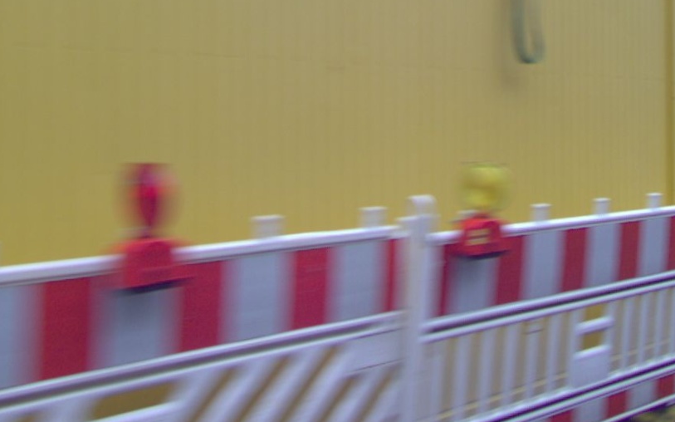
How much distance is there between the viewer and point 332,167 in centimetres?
303

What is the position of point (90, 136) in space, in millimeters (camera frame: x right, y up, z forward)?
(-737, 216, 2469)

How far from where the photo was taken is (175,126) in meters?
2.64

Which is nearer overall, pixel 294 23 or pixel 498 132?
pixel 294 23

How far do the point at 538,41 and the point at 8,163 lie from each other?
7.89 ft

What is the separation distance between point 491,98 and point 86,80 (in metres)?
1.80

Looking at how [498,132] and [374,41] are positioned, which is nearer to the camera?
[374,41]

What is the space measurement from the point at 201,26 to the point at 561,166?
78.3 inches

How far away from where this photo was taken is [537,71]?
12.3ft

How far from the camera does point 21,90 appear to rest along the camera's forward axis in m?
2.34

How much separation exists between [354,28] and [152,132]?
90 centimetres

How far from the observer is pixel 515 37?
363 cm

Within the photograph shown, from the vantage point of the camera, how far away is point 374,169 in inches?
124

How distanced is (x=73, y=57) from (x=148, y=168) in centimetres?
39

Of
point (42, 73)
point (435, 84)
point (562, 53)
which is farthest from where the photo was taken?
point (562, 53)

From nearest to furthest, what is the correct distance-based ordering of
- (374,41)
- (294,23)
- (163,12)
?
(163,12) < (294,23) < (374,41)

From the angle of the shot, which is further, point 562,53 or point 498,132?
point 562,53

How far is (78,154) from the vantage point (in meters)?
2.47

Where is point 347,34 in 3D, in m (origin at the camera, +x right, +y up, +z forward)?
(0.04, 0.64, 3.04)

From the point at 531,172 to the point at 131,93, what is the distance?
77.2 inches

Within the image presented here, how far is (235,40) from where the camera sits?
9.01 ft

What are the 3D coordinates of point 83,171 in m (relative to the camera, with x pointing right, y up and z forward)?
(-0.75, 0.12, 2.45)

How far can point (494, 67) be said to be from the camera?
357 cm
